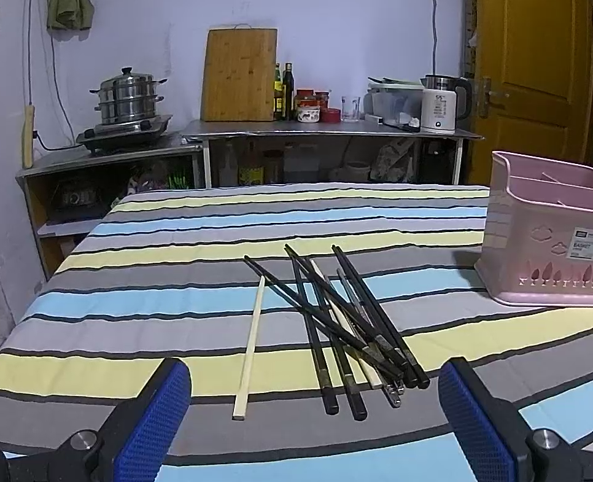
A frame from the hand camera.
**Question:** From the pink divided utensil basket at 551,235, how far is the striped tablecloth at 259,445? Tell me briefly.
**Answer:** Around 0.31 metres, point to point.

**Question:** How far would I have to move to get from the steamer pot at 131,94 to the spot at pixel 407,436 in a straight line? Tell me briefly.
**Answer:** The distance is about 1.43 metres.

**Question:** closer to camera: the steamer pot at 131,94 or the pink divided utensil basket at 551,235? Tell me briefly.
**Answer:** It looks like the pink divided utensil basket is nearer.

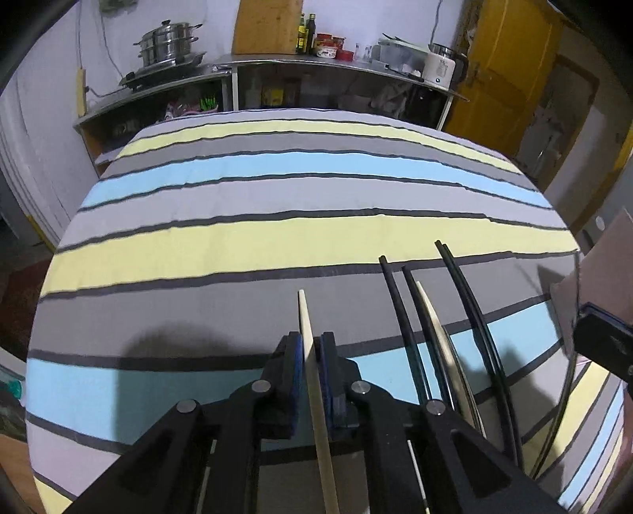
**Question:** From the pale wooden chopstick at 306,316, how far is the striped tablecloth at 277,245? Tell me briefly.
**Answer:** Around 0.05 metres, point to point.

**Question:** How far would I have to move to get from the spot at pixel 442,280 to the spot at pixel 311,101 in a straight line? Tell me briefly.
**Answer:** The distance is about 1.30 metres.

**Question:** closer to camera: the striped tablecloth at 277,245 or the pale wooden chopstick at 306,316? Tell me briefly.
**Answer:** It looks like the pale wooden chopstick is nearer.

